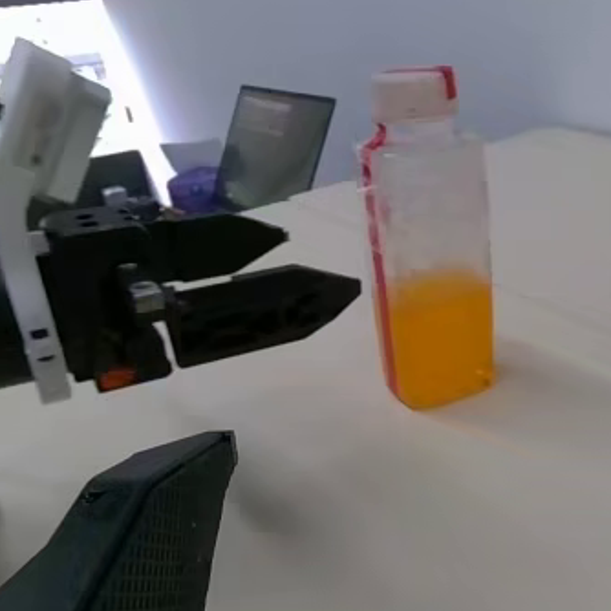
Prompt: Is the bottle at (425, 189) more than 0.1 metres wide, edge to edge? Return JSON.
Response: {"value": false}

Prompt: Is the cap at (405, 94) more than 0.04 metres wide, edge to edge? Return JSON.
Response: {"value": false}

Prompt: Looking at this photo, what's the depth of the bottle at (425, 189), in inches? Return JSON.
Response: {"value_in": 12.3}

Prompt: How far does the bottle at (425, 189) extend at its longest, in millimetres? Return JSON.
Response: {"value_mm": 158}

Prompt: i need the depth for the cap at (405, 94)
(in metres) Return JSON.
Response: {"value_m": 0.295}

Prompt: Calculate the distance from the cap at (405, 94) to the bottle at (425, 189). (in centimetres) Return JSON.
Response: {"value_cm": 4.0}

